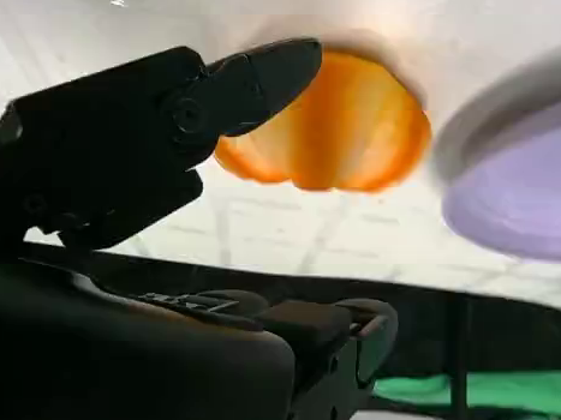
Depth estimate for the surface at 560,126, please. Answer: approximately 18.7 cm
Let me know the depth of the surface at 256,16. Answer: approximately 18.6 cm
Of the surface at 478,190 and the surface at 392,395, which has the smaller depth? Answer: the surface at 478,190
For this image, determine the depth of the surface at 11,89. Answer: approximately 25.3 cm
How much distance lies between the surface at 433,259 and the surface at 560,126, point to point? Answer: approximately 26.8 cm
